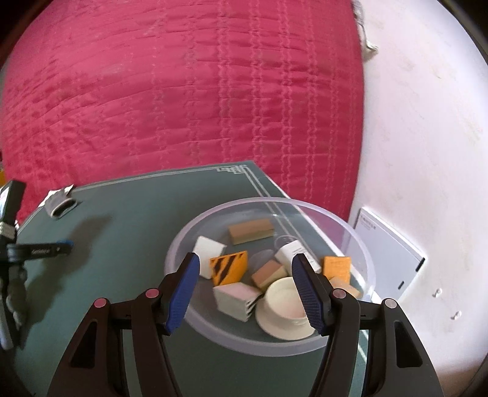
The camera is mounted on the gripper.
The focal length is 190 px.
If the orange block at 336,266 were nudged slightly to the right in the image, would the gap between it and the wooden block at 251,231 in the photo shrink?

no

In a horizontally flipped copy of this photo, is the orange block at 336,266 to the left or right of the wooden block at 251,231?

left

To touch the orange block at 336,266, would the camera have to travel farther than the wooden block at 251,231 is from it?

no

